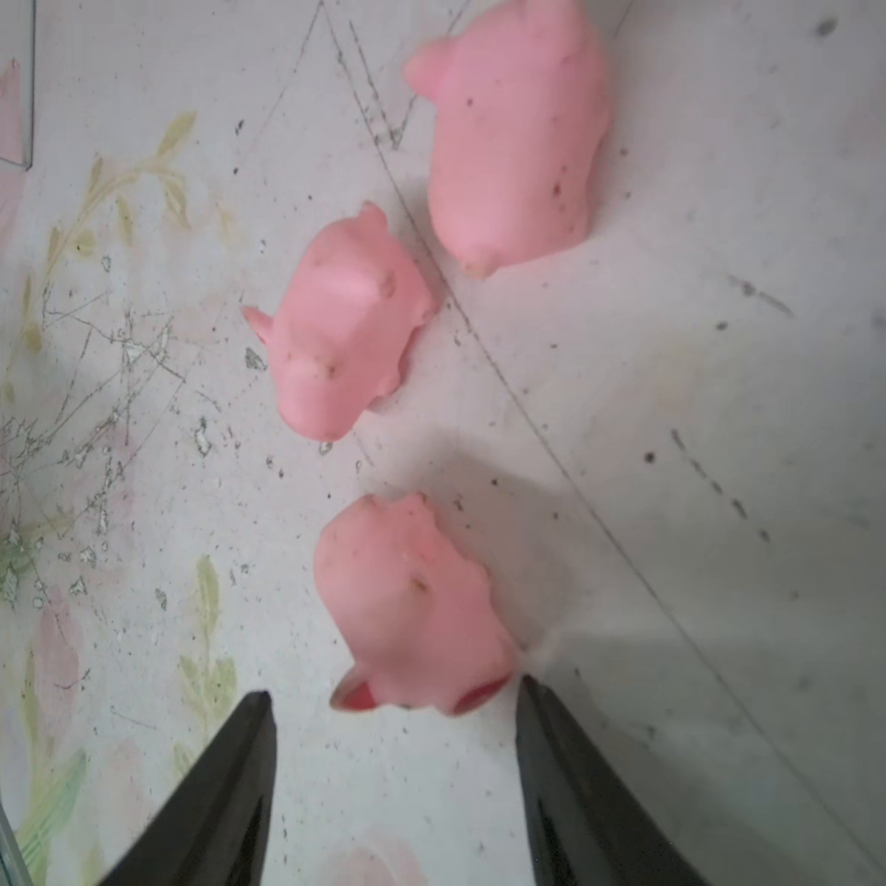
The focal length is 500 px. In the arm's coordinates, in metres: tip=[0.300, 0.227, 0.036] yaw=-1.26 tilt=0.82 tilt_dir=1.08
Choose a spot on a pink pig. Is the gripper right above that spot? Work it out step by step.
Pink pig: at (512, 81)
Where the gripper would land: (393, 716)
Offset right in the image ≈ 0.029 m
Offset up in the image ≈ 0.103 m
Image right, in the arm's axes = (cos(yaw), sin(yaw)) = (cos(-1.26), sin(-1.26)) = (0.306, -0.952)
Image up, in the arm's axes = (-sin(yaw), cos(yaw)) = (0.952, 0.306)
Move = offset right × image right + offset up × image up = 0.029 × (0.306, -0.952) + 0.103 × (0.952, 0.306) = (0.107, 0.004) m
Target = tip + move = (0.300, 0.227) + (0.107, 0.004) = (0.407, 0.231) m
Distance to move = √(0.107² + 0.004²) = 0.107 m
Lined up (within 0.02 m)? 0.107 ≥ 0.02, so no
